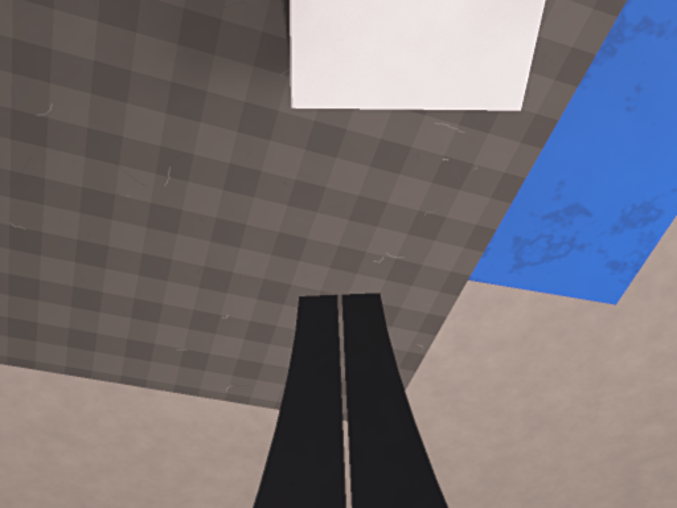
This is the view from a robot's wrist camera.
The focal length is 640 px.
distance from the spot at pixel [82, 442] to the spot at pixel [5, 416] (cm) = 22.4
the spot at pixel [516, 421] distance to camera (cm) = 191.4
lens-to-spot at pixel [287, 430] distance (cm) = 8.3
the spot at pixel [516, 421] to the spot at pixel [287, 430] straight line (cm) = 196.9
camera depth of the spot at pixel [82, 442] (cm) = 187.4
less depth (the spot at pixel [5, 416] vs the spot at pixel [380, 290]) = spot at pixel [380, 290]
